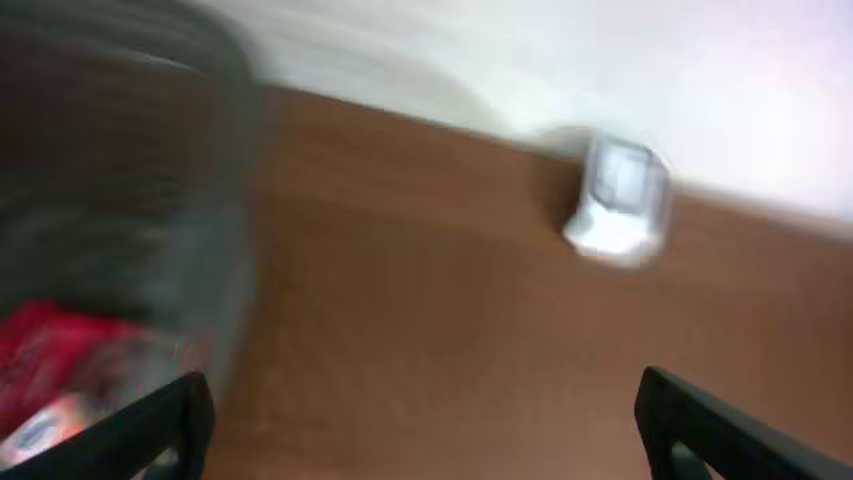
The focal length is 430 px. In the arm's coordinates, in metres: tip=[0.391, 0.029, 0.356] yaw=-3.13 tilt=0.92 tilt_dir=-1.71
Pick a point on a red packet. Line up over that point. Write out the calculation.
Red packet: pixel (60, 363)
Spot straight below the gripper: (350, 434)
Offset right in the picture ≈ -0.244 m
Offset up in the picture ≈ 0.049 m
Picture right, in the arm's axes = (cos(yaw), sin(yaw)) = (cos(-3.13), sin(-3.13)) = (-1.000, -0.012)
Picture up, in the arm's axes = (-sin(yaw), cos(yaw)) = (0.012, -1.000)
Move = offset right × picture right + offset up × picture up = -0.244 × (-1.000, -0.012) + 0.049 × (0.012, -1.000) = (0.245, -0.046) m
Goal = tip + move = (0.391, 0.029) + (0.245, -0.046) = (0.636, -0.017) m
Length of the move = √(0.245² + (-0.046)²) = 0.249 m
Already lined up (within 0.02 m)? 0.249 ≥ 0.02, so no
